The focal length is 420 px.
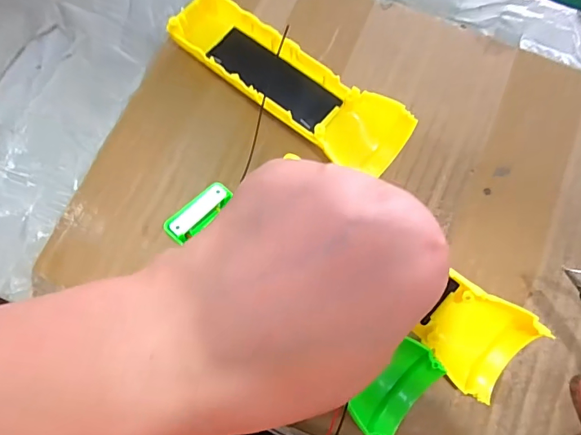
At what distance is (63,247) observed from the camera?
0.838 ft

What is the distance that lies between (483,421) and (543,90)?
20.9cm

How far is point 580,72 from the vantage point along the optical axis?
0.28m

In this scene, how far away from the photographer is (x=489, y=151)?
0.863ft

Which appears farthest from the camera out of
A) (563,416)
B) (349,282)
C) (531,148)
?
(531,148)

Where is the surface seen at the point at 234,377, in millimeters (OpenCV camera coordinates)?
(-16, 46, 119)

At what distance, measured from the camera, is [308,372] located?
12.2 cm

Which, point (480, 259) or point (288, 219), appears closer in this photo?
point (288, 219)

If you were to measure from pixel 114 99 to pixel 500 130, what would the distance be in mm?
252

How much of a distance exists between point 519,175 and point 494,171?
0.050ft

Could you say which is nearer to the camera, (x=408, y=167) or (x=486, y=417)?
(x=486, y=417)

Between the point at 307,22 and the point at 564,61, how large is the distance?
0.563 ft

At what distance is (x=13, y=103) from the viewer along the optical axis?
287mm

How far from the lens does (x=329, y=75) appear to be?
26.0 cm

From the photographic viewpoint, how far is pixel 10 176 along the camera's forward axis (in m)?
0.27

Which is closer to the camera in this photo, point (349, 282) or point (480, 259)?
point (349, 282)

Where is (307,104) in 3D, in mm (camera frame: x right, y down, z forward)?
(11, -69, 265)

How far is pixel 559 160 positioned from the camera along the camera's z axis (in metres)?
0.26

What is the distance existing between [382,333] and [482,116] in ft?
0.65

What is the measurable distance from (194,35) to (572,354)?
0.30 m

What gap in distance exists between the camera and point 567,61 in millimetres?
280

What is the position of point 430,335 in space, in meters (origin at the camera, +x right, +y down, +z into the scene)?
(0.074, 0.062, 0.219)

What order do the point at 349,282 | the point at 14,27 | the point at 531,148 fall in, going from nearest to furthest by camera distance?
the point at 349,282
the point at 531,148
the point at 14,27
